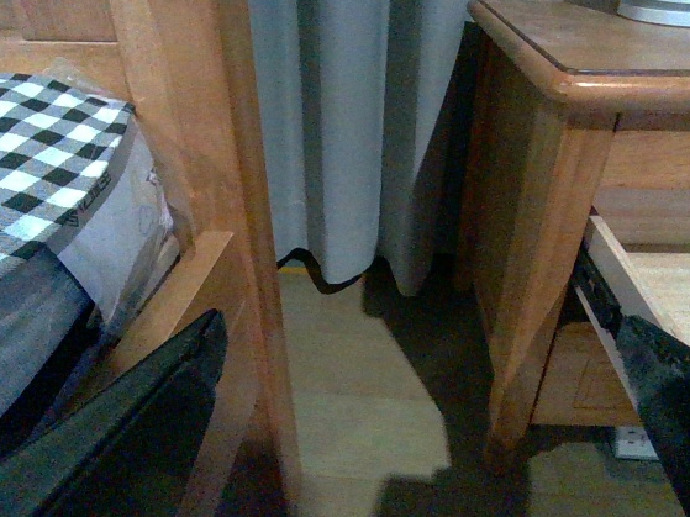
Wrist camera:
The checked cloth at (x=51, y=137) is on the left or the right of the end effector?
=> left
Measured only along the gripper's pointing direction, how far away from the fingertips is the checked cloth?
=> 16 centimeters
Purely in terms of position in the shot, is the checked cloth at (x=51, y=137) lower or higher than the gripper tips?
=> higher
